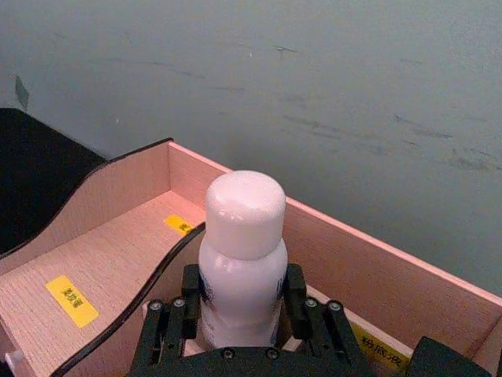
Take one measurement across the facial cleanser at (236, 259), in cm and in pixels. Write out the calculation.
True size ≈ 3.8 cm
Opposite edges: (198, 259), (287, 259)
Size in pixels = 287 - 198 = 89 px
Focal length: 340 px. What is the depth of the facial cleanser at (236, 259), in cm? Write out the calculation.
Depth = focal length * true size / size in pixels = 340 * 3.8 / 89 = 14.5 cm
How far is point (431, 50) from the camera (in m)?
0.23
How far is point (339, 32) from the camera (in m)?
0.26
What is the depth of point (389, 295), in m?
0.21
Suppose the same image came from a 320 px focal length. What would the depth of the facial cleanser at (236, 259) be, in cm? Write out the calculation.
Depth = focal length * true size / size in pixels = 320 * 3.8 / 89 = 13.7 cm
